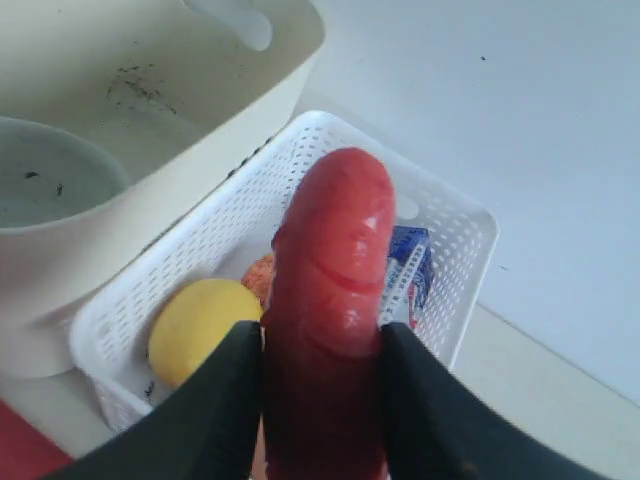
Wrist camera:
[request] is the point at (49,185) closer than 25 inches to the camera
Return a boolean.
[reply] true
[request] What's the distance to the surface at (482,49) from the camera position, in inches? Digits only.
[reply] 10.7
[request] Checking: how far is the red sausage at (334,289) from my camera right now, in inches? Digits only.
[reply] 4.0
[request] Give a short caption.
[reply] Gripper holding a red object above a basket
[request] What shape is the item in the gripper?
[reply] It is long and roughly cylindrical with a rounded end.
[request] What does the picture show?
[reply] A gripper with dark fingers holds a long red object over a white perforated basket containing a yellow item and other things, beside cream-colored containers.
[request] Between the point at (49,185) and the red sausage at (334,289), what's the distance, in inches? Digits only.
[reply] 10.5
